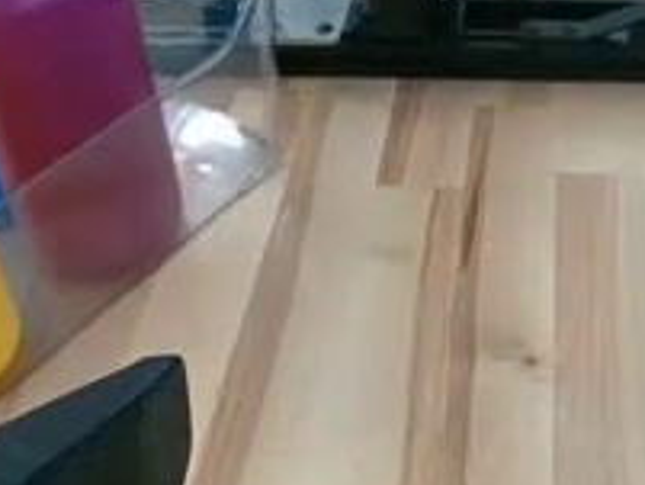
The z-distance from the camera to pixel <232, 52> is 46 cm.
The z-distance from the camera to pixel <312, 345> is 44 cm.
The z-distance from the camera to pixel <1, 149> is 43 cm.
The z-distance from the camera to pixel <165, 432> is 10 cm.
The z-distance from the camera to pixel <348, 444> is 39 cm.
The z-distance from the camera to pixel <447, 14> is 58 cm.
